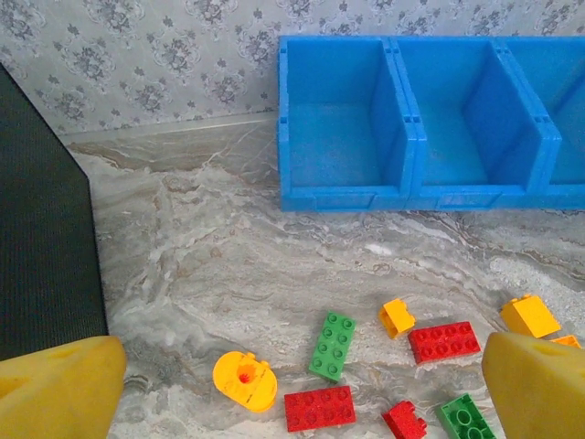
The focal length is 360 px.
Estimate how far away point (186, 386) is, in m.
0.36
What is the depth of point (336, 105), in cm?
57.4
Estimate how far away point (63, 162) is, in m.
0.41
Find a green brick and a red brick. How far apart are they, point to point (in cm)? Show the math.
Green brick: at (334, 345), depth ≈ 36.5 cm
Red brick: at (318, 408), depth ≈ 33.3 cm
Gap in the image plane ≈ 5.2 cm
Depth gap = 36.5 − 33.3 = 3.2 cm
Distance = √(gap in the image plane² + depth gap²) = √(5.2² + 3.2²) = 6.1 cm
